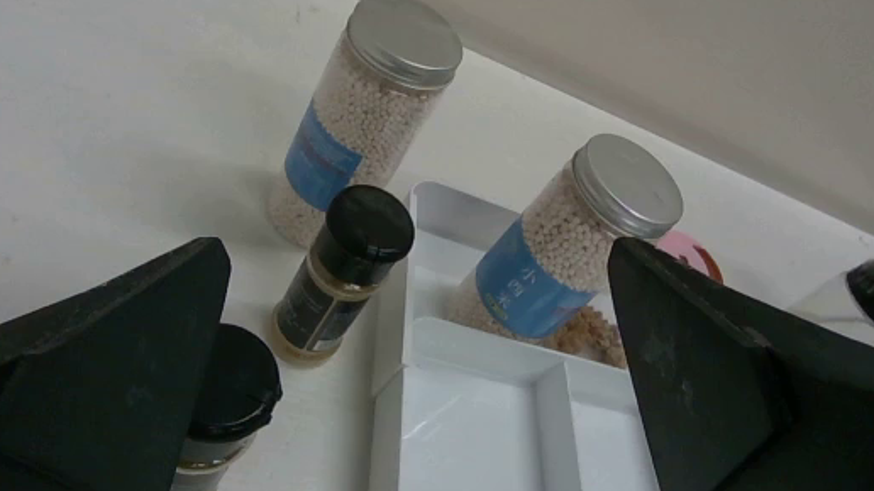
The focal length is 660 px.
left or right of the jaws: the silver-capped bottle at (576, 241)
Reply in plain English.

Right, no doubt.

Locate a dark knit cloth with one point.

I can't spot any dark knit cloth.

